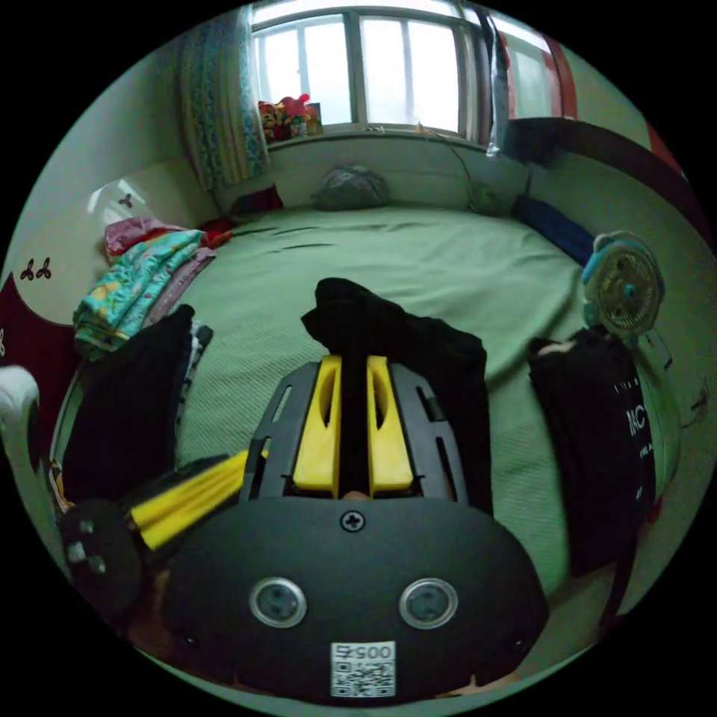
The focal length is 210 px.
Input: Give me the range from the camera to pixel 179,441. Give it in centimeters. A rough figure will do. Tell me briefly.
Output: The depth of pixel 179,441 is 28 cm.
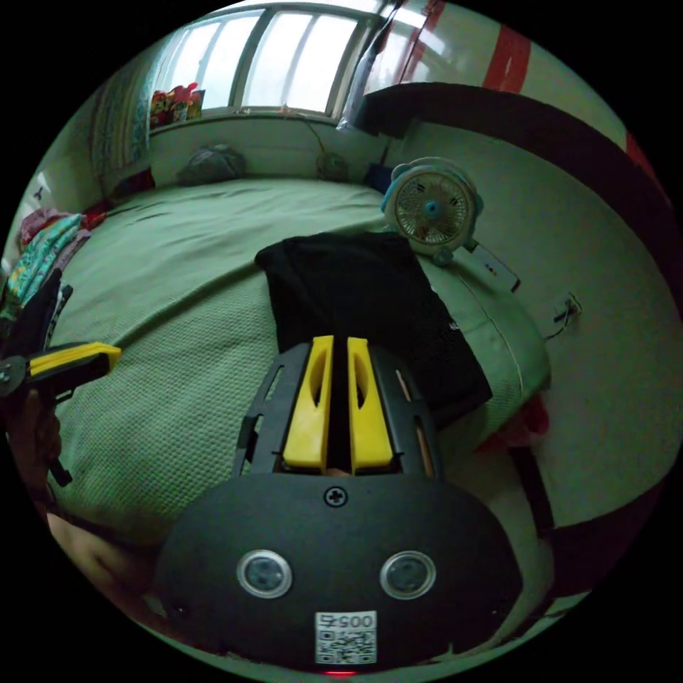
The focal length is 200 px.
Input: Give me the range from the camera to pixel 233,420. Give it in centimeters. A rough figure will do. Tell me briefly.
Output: The depth of pixel 233,420 is 23 cm.
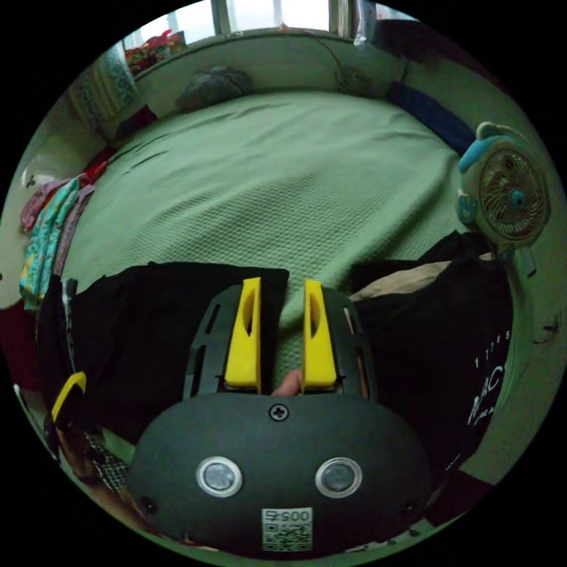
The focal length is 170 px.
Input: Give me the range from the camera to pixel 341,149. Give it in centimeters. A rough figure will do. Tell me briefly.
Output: The depth of pixel 341,149 is 31 cm.
